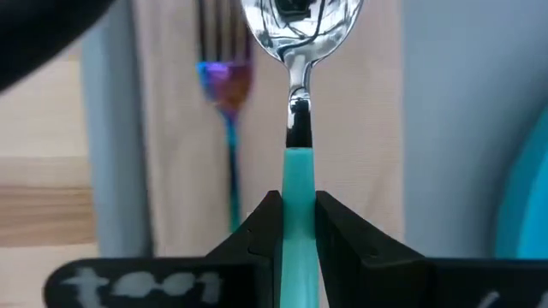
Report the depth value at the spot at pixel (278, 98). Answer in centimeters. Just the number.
13.9

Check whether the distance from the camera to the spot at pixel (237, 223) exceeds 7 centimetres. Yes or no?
Yes

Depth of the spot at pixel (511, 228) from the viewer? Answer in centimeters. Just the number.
14.8

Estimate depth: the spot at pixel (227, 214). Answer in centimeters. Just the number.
14.3

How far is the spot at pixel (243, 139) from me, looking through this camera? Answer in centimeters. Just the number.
13.9

